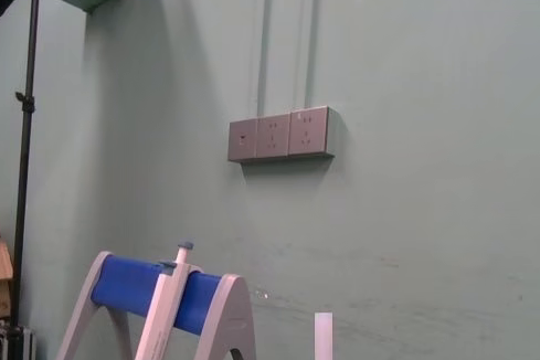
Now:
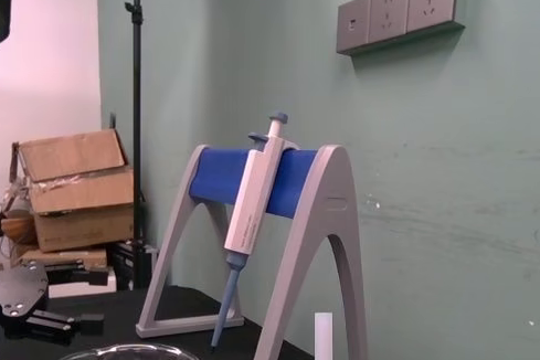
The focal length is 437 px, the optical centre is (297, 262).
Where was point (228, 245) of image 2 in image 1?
[138, 359]
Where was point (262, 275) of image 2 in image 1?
hidden
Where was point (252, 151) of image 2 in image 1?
[161, 276]
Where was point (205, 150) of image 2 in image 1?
[109, 257]
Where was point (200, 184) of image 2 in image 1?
[104, 292]
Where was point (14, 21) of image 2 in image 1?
out of view
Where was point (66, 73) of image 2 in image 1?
out of view
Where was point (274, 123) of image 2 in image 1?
[181, 250]
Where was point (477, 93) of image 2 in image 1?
[345, 209]
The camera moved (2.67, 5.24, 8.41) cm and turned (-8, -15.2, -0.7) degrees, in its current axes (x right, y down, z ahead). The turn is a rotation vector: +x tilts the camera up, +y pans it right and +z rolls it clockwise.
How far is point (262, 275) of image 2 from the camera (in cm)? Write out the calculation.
Same point in image 1: hidden, so can't triangulate
Estimated depth ≈ 117.3 cm
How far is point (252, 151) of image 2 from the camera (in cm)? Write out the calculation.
Same point in image 1: (161, 276)
Lens distortion: small
With the camera's turn undone = (161, 276) rotated by (8, 15.2, 0.7) degrees = (281, 214)
Disparity in y = 214 − 151 = 63 px
Pixels from centre = 214 − 262 = -48 px
Depth = (focal length × move down − pixels from centre × move ahead) ÷ disparity = (437 × 5.24 − (-48) × 8.41) ÷ 63 = (2289.88 − (-403.68)) ÷ 63 = 2693.56 ÷ 63 = 42.8 cm
